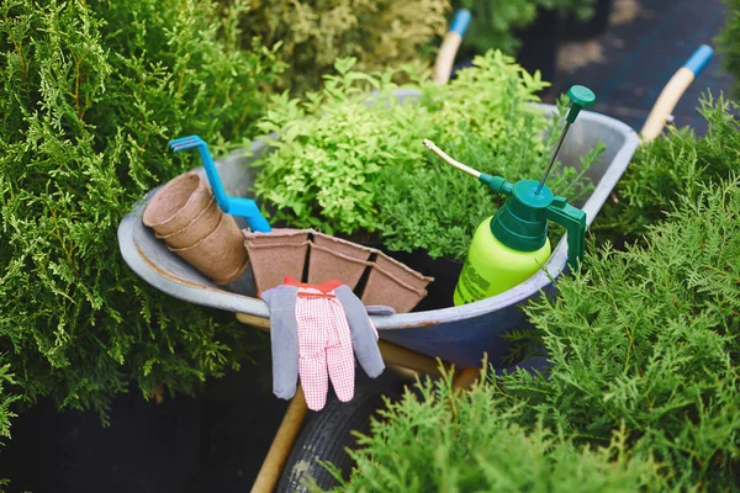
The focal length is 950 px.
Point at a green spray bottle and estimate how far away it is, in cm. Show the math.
Position in the image: (518, 226)
Endpoints: (469, 302), (590, 90)
Size in the image = √((590 − 469)² + (302 − 90)²) = 244 px
Real size ≈ 35.2 cm
Distance from the camera = focal length × real size / size in the image = 950 × 35.2 / 244 = 137.0 cm
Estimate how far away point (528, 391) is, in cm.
124.5
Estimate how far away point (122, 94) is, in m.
1.47
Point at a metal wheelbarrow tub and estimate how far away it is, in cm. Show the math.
Position in the image: (407, 327)
Endpoints: (144, 279), (592, 220)
Size in the image = √((592 − 144)² + (279 − 220)²) = 452 px
Real size ≈ 66.9 cm
Distance from the camera = focal length × real size / size in the image = 950 × 66.9 / 452 = 140.6 cm
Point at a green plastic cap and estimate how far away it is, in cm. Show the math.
Position in the image: (534, 221)
Endpoints: (498, 208), (585, 234)
Size in the image = √((585 − 498)² + (234 − 208)²) = 91 px
Real size ≈ 12.7 cm
Distance from the camera = focal length × real size / size in the image = 950 × 12.7 / 91 = 132.6 cm
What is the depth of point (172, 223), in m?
1.39
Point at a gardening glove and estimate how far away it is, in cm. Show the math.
Position in the image: (320, 339)
Endpoints: (305, 285), (339, 399)
Size in the image = √((339 − 305)² + (399 − 285)²) = 119 px
Real size ≈ 16.4 cm
Distance from the camera = focal length × real size / size in the image = 950 × 16.4 / 119 = 130.9 cm
